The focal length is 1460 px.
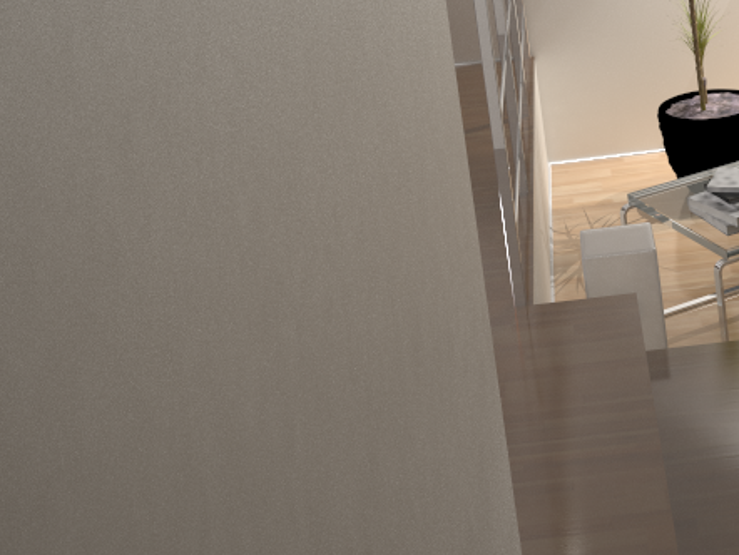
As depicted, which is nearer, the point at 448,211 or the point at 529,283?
the point at 448,211

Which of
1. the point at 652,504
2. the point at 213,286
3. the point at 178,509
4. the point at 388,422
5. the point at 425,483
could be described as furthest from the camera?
the point at 652,504

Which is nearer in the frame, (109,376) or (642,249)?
(109,376)

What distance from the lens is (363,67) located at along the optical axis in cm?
129

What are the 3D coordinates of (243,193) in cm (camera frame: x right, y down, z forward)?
(-7, -5, 83)

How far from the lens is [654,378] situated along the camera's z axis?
3.52 metres

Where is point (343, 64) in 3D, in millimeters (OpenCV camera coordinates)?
(-23, -168, 1190)

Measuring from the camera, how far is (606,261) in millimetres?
3767

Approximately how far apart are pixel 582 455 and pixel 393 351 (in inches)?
67.7

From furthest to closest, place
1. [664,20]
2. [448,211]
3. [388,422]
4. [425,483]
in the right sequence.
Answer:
[664,20] > [448,211] > [425,483] > [388,422]

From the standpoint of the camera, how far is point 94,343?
0.58 meters

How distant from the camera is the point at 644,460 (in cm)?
292

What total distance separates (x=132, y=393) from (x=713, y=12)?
526 cm

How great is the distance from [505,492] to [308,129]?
54.1 inches

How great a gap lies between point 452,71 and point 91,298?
1.60 metres

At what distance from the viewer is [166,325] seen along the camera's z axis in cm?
67

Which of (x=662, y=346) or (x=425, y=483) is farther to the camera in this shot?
(x=662, y=346)

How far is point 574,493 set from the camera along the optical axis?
9.38 ft

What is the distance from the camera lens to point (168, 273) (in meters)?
0.68

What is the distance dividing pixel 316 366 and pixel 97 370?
411 millimetres

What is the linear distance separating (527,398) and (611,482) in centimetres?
39

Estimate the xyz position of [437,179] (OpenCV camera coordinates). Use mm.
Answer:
(80, -115, 1796)

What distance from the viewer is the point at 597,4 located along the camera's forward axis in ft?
18.4
